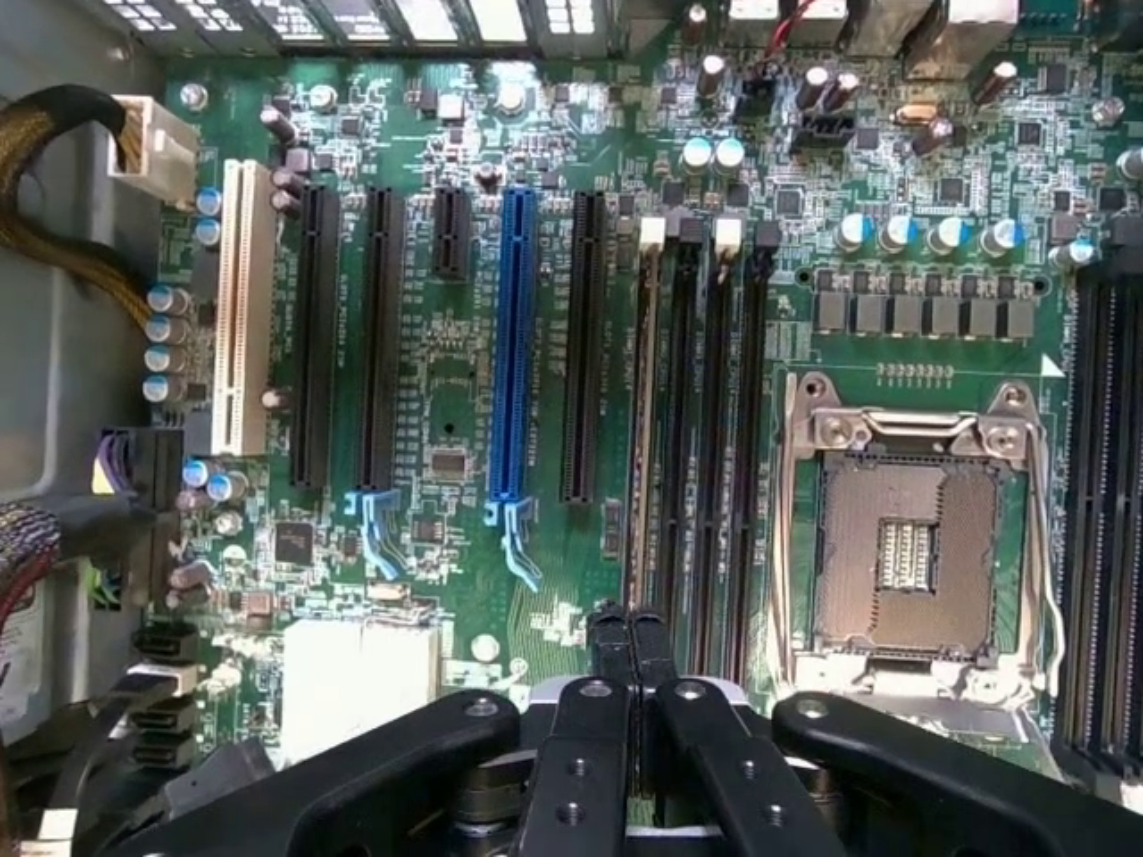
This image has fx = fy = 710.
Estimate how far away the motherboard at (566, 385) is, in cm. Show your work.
Physical size ≈ 27.0 cm
Opposite edges: (149, 379), (1072, 394)
Size in pixels = √((1072 - 149)² + (394 - 379)²) = 923 px
Depth = focal length · physical size / size in pixels = 710 · 27.0 / 923 = 20.8 cm
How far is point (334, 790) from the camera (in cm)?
8.1
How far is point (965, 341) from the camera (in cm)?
20.0
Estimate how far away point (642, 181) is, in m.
0.21
